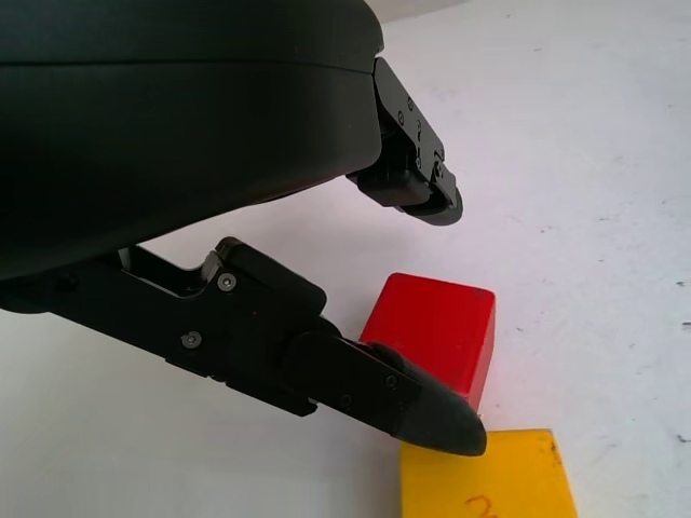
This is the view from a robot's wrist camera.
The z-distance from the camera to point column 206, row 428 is 21.3 centimeters.
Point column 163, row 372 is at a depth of 24.2 centimeters.
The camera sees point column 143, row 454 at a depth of 21.3 centimeters.
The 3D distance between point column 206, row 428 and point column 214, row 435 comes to 0.6 centimeters.
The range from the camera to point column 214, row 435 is 20.9 centimeters.
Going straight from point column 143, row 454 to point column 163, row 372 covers 4.5 centimeters.
